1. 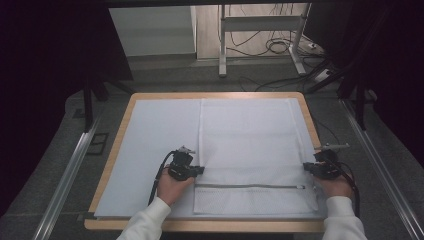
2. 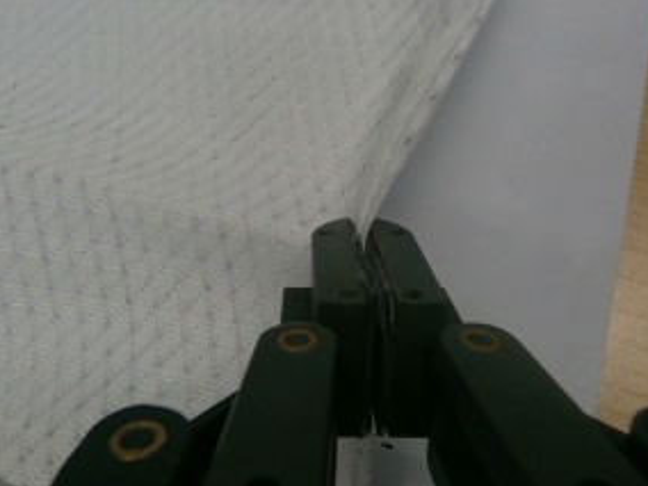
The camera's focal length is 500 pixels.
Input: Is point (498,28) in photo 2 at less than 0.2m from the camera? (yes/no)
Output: yes
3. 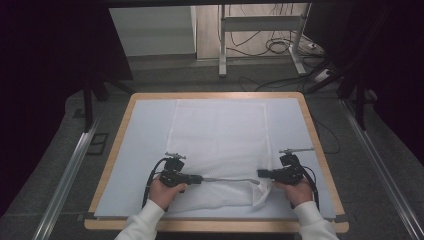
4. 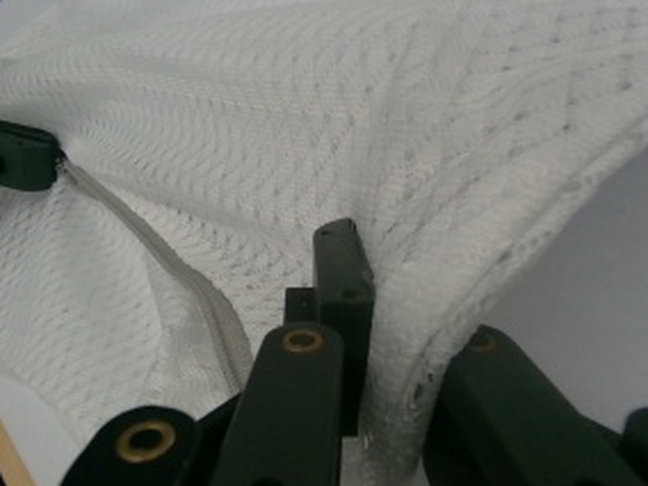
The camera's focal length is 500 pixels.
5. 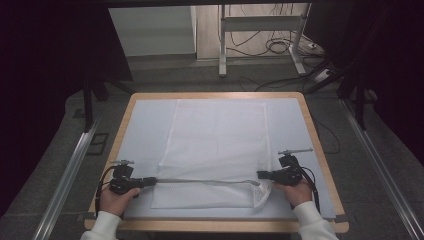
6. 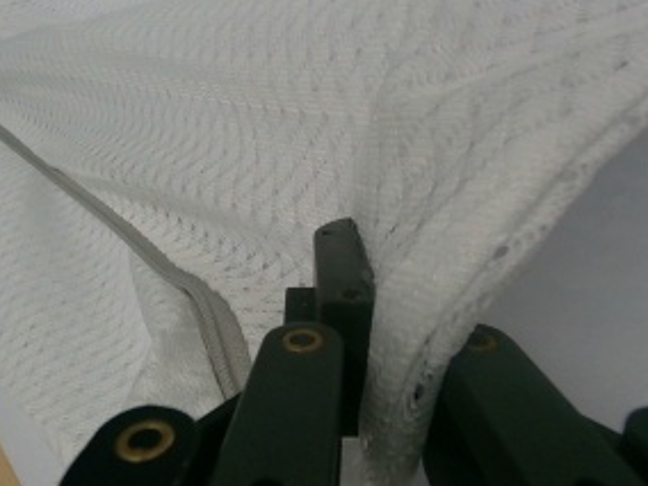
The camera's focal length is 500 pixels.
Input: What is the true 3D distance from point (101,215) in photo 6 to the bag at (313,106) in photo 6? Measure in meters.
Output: 0.105m
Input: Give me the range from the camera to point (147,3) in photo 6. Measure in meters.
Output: 0.242m
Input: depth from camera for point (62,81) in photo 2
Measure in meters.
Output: 0.158m
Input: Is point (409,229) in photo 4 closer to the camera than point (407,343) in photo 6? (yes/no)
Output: no
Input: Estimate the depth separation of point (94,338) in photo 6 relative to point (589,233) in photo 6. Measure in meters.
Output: 0.072m
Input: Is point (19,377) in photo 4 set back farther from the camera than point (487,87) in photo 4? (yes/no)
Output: yes
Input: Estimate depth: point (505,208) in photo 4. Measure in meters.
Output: 0.091m
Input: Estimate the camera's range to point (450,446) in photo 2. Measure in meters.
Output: 0.069m
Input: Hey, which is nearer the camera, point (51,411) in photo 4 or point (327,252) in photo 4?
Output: point (327,252) in photo 4
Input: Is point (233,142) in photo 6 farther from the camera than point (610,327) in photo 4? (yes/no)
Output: yes
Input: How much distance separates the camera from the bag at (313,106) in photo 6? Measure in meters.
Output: 0.170m
